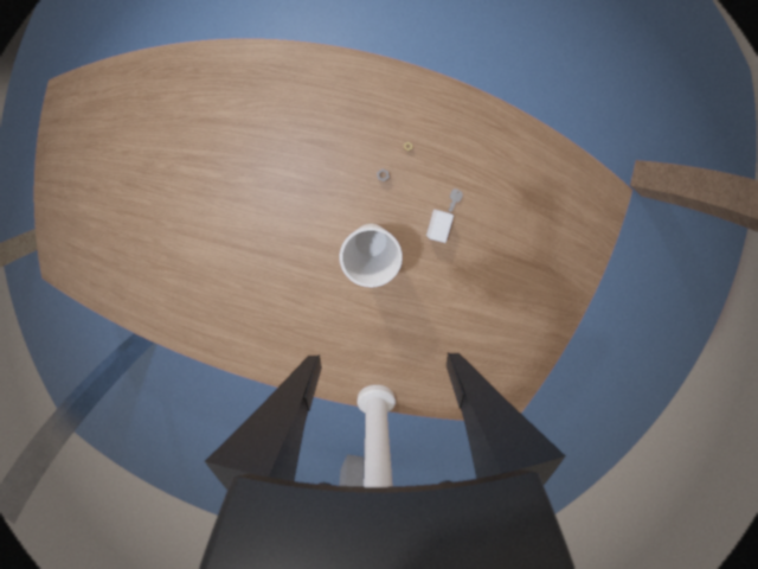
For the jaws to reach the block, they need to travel 100 mm right, 28 mm up and 333 mm forward.
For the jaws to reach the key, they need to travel 131 mm right, 76 mm up and 355 mm forward.
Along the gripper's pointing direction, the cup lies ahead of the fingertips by 351 mm.
